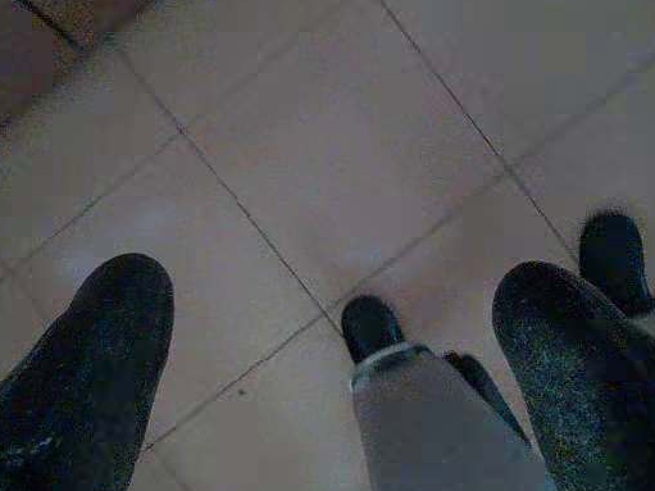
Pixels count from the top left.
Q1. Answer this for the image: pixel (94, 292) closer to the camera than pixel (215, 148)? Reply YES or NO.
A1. YES

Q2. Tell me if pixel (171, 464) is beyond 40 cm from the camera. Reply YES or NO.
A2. YES

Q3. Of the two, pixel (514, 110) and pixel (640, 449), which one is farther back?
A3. pixel (514, 110)

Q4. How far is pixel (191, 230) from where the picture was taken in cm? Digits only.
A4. 66.6

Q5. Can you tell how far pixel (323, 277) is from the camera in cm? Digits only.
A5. 67.4

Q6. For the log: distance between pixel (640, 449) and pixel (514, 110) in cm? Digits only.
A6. 65.2

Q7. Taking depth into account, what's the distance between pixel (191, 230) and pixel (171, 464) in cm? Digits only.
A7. 32.5

